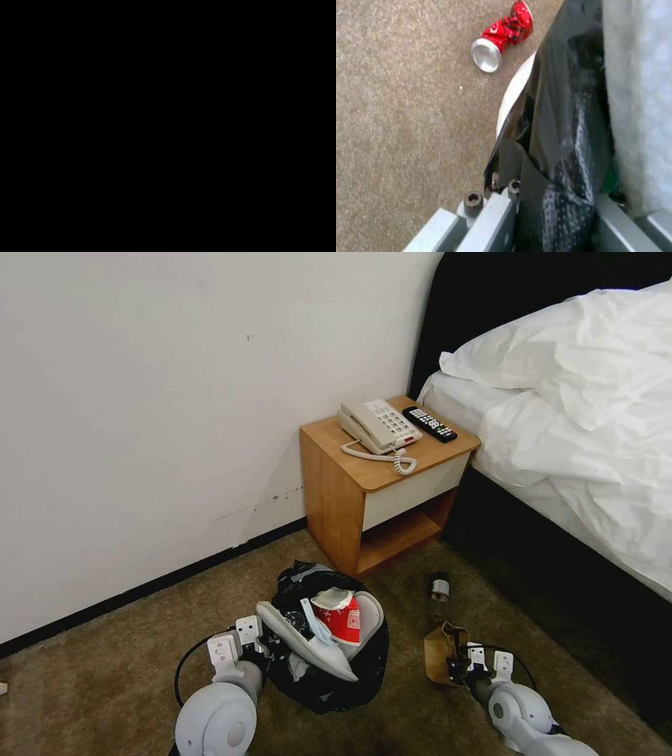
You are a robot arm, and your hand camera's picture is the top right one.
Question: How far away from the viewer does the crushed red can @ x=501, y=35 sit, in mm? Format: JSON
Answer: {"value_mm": 382}

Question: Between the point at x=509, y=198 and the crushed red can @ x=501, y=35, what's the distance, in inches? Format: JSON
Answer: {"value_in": 12.6}

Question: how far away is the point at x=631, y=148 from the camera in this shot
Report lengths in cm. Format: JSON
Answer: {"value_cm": 7.6}

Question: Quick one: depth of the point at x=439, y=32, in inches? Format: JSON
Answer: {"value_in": 15.6}

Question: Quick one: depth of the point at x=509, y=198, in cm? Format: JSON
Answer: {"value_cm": 9.4}

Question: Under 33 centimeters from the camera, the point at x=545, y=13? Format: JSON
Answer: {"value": false}

